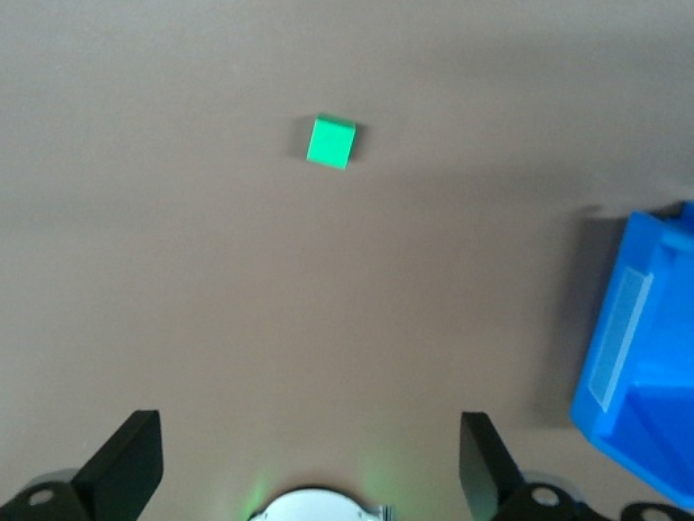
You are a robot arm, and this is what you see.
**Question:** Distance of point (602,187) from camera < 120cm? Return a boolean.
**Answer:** true

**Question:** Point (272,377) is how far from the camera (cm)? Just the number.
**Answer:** 58.0

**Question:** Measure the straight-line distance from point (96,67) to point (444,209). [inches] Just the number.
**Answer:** 13.3

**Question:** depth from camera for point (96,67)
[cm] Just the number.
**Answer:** 43.7

